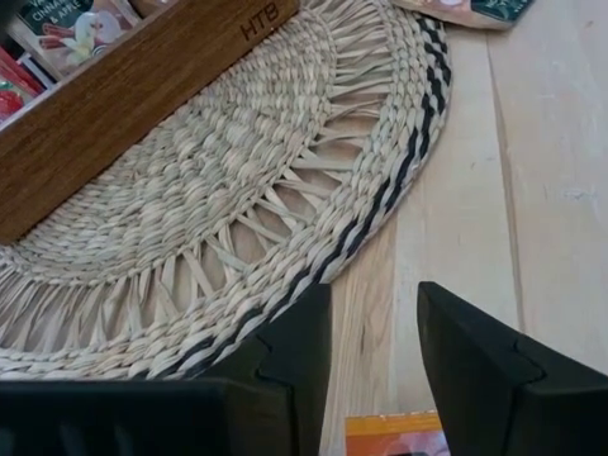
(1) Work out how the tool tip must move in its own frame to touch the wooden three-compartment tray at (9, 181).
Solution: 7.3 inches left, 0.3 inches up and 4.5 inches forward
